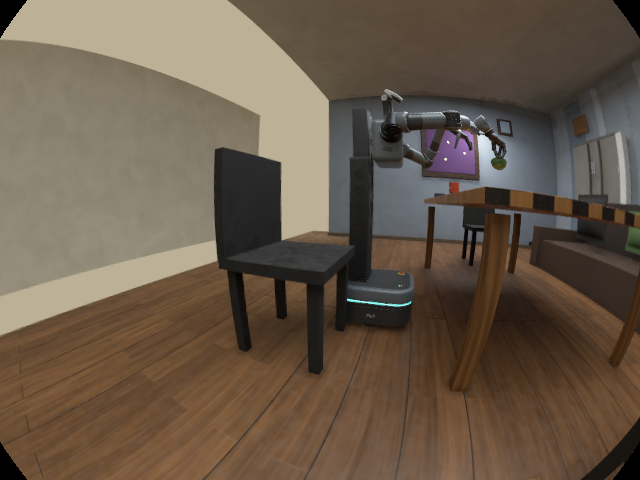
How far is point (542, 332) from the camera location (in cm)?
84.8

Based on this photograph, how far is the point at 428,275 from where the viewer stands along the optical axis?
6.968ft

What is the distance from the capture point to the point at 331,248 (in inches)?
43.74

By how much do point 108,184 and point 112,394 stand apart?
2875mm

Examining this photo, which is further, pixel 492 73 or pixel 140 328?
pixel 492 73

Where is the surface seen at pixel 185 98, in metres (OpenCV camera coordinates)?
(-2.369, -2.492, 2.985)

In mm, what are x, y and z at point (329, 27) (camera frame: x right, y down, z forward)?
(119, -2658, 1974)

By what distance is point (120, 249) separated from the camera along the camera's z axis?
7.633 ft

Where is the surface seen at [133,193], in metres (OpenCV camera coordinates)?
(-2.682, -0.669, 2.465)

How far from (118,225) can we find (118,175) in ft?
2.278

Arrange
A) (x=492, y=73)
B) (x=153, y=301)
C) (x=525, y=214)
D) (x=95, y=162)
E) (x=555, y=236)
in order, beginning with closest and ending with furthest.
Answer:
(x=153, y=301)
(x=95, y=162)
(x=555, y=236)
(x=492, y=73)
(x=525, y=214)

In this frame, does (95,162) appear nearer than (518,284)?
No

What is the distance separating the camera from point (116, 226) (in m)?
2.249

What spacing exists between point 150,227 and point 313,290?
10.770ft

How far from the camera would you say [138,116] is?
7.415ft

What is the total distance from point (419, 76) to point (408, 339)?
404.1 cm

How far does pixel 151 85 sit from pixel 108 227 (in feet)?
7.425

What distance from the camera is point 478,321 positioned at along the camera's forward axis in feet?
1.981

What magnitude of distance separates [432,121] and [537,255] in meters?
2.843

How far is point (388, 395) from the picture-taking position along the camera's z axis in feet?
2.319

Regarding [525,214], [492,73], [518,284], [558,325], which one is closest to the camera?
[558,325]

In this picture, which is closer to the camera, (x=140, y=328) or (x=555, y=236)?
(x=140, y=328)

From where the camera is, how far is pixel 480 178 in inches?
139.73
